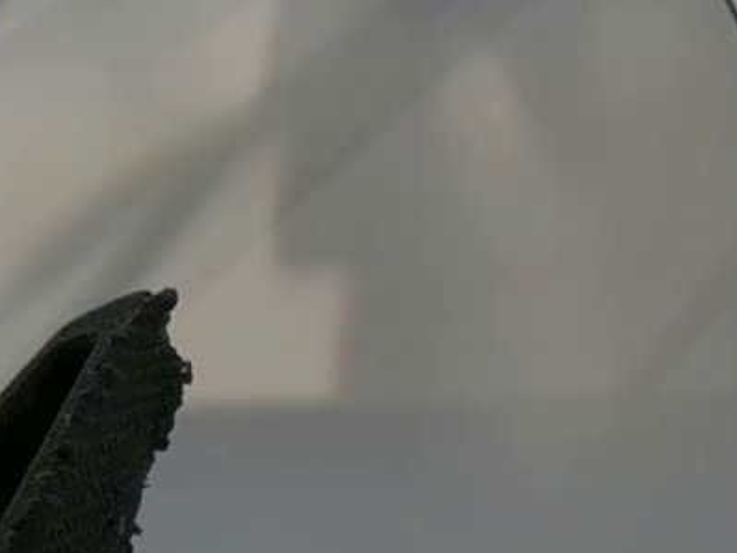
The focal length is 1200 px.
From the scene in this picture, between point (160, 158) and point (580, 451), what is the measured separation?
175mm

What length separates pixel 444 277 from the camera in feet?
0.97

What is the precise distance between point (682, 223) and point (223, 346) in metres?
0.12

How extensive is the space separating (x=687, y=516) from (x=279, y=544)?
77 millimetres

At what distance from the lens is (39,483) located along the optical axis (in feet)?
0.31

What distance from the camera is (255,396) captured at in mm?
262

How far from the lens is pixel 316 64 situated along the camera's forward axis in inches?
16.28

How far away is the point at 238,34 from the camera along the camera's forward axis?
44.1 centimetres

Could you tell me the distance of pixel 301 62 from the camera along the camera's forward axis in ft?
1.37

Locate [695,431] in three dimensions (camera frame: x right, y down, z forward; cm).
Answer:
(6.7, 3.2, 23.9)

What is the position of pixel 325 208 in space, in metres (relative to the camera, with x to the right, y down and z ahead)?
(-0.011, -0.018, 0.331)

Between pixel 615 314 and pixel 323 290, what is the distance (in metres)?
0.07

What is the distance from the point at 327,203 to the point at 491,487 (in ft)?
0.40

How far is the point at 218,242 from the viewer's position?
320 mm

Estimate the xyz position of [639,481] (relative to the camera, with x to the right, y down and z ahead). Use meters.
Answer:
(0.053, 0.040, 0.229)

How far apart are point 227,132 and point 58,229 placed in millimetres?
65

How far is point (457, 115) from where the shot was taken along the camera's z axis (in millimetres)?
372

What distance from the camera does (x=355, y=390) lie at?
262mm
